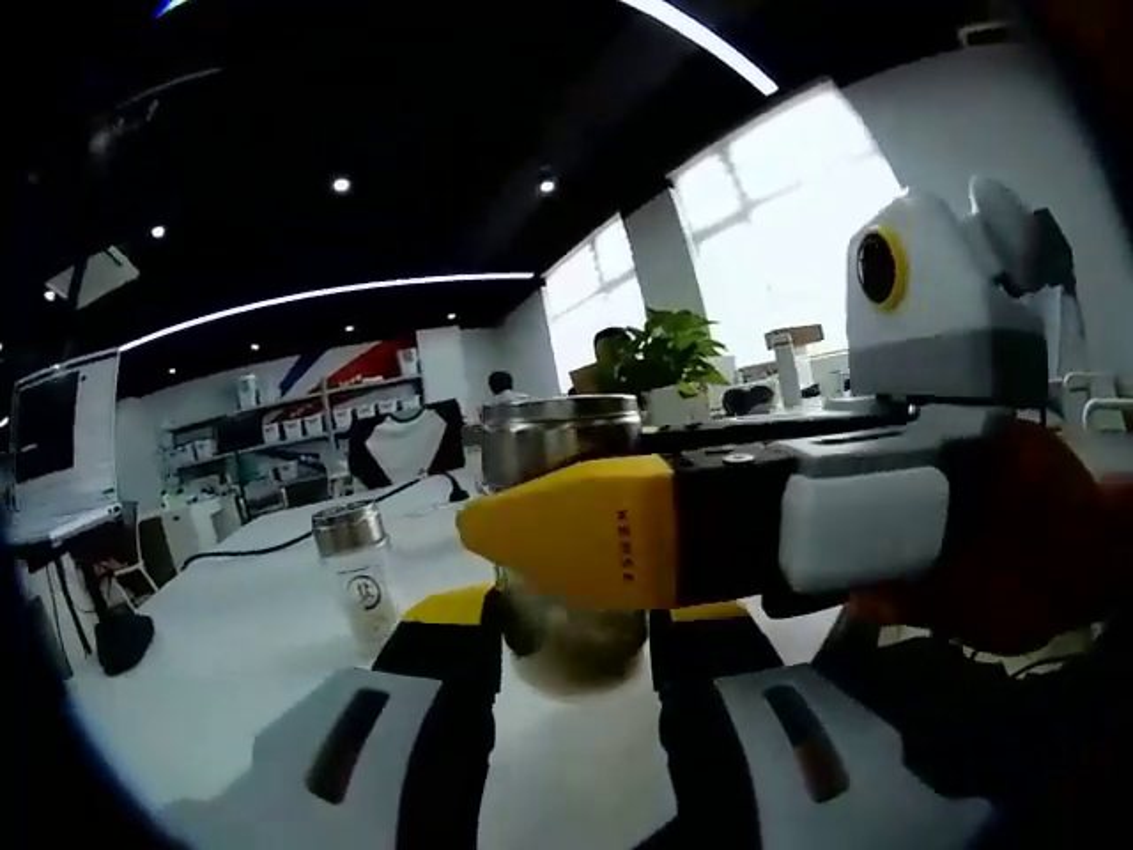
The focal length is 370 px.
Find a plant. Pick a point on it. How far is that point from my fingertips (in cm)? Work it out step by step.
Where the fingertips would meet: at (571, 566), depth ≈ 12.4 cm
Plant: at (659, 355), depth ≈ 99.3 cm
Forward = object depth - fingertip depth = 99.3 - 12.4 = 86.9 cm
Right of the fingertips ≈ 22.3 cm
Down from the fingertips ≈ -23.7 cm
Straight-line distance = sqrt(forward^2 + right^2 + down^2) = sqrt(86.9^2 + 22.3^2 + (-23.7)^2) = 92.8 cm
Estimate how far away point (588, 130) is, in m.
2.108
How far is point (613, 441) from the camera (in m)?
0.089
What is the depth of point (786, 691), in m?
0.044
